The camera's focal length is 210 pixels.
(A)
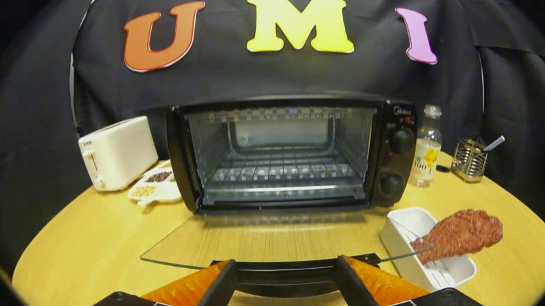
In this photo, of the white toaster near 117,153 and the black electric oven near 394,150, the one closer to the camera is the black electric oven.
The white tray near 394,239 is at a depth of 201 millimeters.
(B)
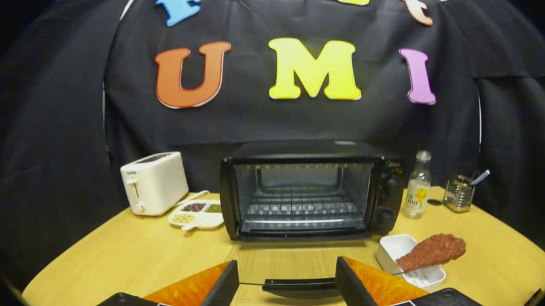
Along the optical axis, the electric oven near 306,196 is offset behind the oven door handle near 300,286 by 304 millimeters.
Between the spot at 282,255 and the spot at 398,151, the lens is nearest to the spot at 282,255.
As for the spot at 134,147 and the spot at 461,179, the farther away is the spot at 134,147.
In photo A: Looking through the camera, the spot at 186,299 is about 75 millimeters away.
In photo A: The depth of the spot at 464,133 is 612 millimeters.
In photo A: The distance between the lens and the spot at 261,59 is 561 millimeters.
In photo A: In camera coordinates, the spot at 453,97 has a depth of 563 millimeters.
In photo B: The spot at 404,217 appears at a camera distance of 428 millimeters.
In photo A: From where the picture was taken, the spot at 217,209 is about 291 millimeters away.
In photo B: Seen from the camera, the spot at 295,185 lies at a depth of 579 millimeters.
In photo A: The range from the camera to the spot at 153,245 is 243 millimeters.
